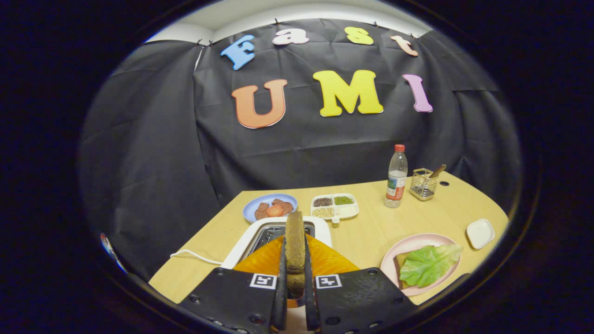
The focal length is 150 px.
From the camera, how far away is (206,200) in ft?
2.418

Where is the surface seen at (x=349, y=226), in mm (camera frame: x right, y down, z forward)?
(142, 194, 399)

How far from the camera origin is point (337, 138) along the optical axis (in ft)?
2.462

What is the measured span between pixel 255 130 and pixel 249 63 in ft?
1.703

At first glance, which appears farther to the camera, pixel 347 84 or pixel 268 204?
pixel 347 84

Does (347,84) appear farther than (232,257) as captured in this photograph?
Yes

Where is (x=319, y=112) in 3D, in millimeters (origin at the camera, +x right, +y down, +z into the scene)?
(96, -337, 721)

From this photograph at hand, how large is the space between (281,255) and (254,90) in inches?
34.34

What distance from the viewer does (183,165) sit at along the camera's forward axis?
614mm

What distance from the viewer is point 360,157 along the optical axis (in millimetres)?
767

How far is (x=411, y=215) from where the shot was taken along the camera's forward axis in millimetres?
366

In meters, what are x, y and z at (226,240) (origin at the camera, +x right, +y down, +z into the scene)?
(-0.238, 0.261, 0.381)

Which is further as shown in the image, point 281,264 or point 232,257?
point 232,257

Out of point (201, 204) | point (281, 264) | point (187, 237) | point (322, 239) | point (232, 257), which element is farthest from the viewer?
point (201, 204)

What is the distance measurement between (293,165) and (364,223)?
51.2cm

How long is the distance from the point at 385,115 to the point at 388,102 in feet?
0.326

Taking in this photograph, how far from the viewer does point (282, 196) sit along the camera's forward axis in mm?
614

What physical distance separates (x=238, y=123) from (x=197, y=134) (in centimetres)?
27.6

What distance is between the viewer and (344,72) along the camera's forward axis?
2.090 feet

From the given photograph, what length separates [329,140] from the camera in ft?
2.483

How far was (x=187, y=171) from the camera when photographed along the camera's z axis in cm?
63.9

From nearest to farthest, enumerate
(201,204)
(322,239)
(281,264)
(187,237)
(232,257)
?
(281,264) < (232,257) < (322,239) < (187,237) < (201,204)

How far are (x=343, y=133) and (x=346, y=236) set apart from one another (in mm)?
580
